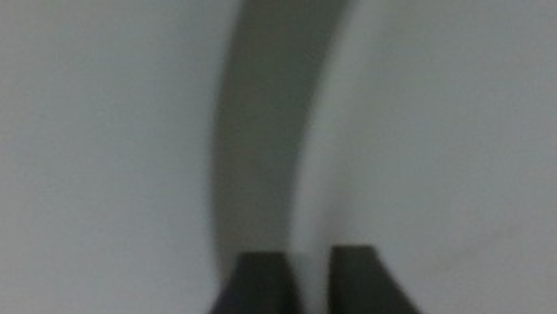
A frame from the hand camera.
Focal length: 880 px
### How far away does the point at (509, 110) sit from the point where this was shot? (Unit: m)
Close to 0.158m.

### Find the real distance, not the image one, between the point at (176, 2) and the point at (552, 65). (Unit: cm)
It's about 7.0cm.

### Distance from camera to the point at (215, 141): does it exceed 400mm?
no

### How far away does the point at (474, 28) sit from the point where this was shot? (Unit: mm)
Approximately 153mm.

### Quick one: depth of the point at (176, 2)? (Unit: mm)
Roughly 164mm from the viewpoint.

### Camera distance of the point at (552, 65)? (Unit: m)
Depth: 0.158m.

